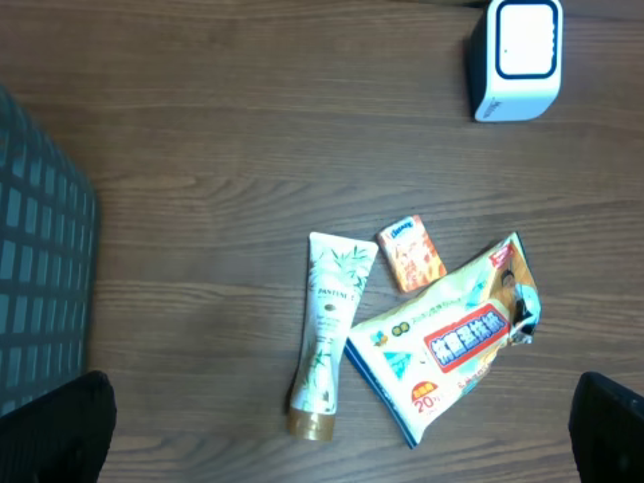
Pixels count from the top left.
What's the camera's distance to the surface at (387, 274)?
about 50.1 cm
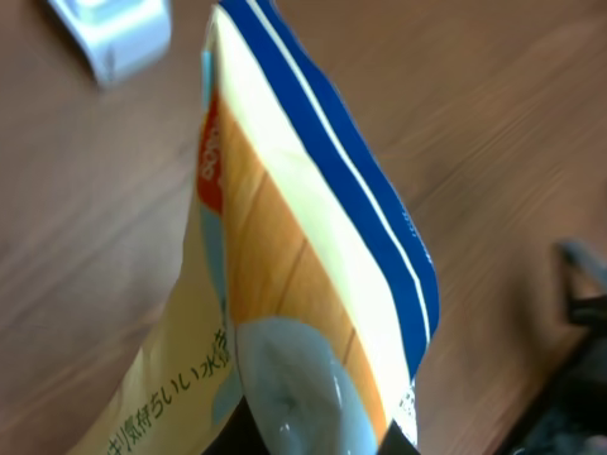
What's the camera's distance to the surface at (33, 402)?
about 33.6 cm
